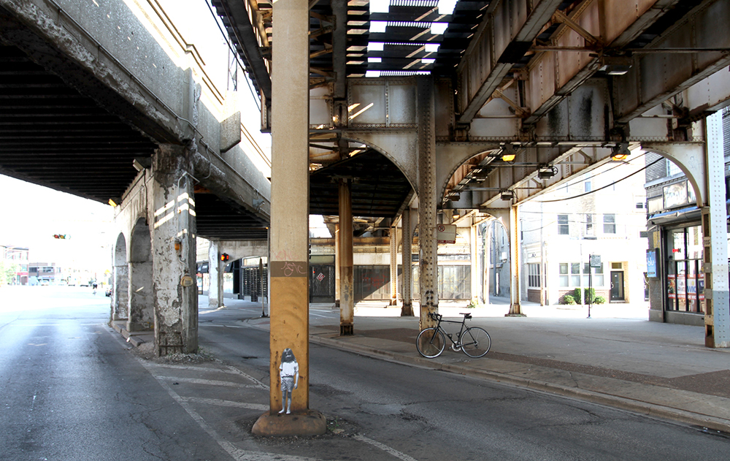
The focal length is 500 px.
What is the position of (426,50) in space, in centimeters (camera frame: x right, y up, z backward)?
(159, 462, -1277)

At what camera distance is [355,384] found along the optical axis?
381 inches

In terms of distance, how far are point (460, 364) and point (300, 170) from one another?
7.09m

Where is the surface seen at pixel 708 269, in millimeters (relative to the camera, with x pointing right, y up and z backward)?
(9601, -1102, -13875)

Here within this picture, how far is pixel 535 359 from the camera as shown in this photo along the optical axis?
12062 millimetres

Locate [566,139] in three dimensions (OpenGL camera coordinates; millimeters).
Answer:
(5547, 2487, -13641)

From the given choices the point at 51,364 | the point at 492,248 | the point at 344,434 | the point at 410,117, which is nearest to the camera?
the point at 344,434

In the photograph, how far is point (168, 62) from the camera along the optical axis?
40.4 feet

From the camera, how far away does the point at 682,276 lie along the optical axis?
2066 centimetres

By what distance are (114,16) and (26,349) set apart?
10.3 metres

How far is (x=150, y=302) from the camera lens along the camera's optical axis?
18953mm

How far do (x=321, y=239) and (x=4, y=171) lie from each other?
96.2 feet

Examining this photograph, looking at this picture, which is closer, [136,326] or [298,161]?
[298,161]

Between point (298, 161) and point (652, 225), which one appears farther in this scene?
point (652, 225)

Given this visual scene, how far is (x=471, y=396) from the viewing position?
8.69 metres

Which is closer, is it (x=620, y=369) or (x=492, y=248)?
(x=620, y=369)

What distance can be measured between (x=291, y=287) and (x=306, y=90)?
268 cm

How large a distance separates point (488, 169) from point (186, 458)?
17.0 m

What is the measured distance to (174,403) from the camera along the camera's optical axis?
8.08 metres

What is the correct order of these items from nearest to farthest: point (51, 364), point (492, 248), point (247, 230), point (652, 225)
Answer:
point (51, 364), point (652, 225), point (247, 230), point (492, 248)

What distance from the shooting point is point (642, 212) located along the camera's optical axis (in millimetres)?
38719

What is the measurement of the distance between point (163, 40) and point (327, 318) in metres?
18.2

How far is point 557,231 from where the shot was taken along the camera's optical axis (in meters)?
39.0
